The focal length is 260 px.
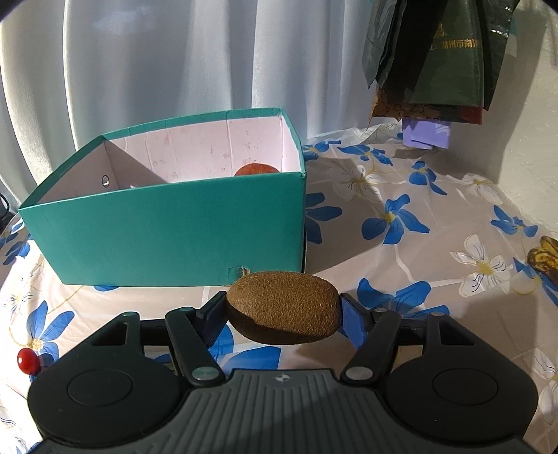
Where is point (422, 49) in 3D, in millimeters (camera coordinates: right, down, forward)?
(178, -237, 232)

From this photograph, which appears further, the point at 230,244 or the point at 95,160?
the point at 95,160

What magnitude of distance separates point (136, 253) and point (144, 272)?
2.5 centimetres

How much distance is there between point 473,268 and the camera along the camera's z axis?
9.25 inches

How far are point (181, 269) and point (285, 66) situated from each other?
0.389 meters

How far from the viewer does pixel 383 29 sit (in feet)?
0.765

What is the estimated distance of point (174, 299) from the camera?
8.64 inches

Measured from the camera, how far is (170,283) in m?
0.227

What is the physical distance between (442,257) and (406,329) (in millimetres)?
216

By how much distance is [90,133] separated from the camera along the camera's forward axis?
1.113 ft

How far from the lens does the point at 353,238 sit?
0.279 meters

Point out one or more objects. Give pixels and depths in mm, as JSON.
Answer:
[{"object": "brown kiwi", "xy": [285, 306], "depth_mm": 118}]

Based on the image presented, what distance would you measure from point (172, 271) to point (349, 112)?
47.3 cm

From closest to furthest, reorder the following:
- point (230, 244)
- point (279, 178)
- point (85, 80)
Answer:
point (279, 178) → point (230, 244) → point (85, 80)

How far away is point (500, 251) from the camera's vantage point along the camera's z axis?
25.1 cm

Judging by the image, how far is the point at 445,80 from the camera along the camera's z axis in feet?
0.764

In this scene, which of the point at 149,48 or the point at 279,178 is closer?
the point at 279,178

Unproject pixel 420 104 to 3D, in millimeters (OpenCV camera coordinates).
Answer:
(199, -188, 302)
